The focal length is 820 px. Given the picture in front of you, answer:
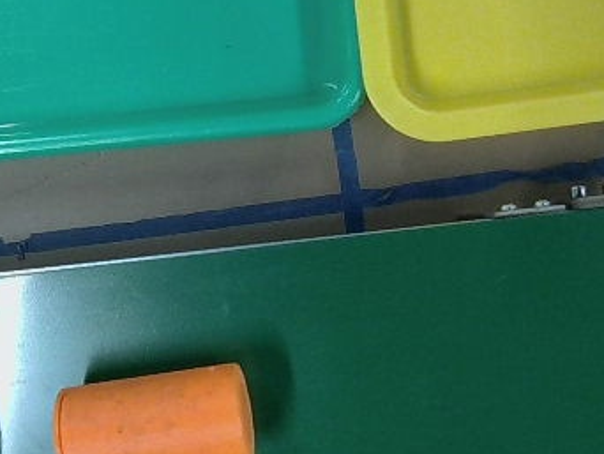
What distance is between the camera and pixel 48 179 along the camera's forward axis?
1.433 ft

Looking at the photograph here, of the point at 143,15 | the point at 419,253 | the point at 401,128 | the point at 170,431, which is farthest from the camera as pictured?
the point at 143,15

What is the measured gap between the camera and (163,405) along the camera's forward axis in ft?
1.120

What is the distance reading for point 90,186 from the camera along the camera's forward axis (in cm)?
43.7

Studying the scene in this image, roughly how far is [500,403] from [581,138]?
0.151m

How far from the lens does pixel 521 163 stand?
43.8cm

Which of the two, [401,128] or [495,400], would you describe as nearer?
[495,400]

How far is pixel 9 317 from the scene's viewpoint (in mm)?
371

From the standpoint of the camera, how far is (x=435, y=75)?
1.430 ft

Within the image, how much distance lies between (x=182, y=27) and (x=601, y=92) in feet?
0.688

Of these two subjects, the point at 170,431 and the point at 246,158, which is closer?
the point at 170,431

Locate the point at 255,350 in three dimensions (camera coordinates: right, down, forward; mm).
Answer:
(-21, 57, 372)

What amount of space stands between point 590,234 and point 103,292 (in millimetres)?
218

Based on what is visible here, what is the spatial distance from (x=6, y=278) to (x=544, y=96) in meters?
0.272

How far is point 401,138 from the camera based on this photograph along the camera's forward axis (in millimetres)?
437

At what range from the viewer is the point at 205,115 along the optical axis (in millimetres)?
419

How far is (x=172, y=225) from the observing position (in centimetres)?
43.8

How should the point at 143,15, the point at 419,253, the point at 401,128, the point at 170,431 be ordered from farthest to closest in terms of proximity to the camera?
the point at 143,15, the point at 401,128, the point at 419,253, the point at 170,431

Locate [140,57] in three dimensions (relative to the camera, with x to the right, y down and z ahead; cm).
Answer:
(-8.5, -8.9, 43.4)

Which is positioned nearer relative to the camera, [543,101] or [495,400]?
[495,400]

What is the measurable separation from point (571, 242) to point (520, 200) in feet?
0.240

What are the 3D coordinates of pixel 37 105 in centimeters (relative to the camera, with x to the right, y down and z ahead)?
(-14.0, -6.5, 43.4)

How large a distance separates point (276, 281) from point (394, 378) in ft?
0.228
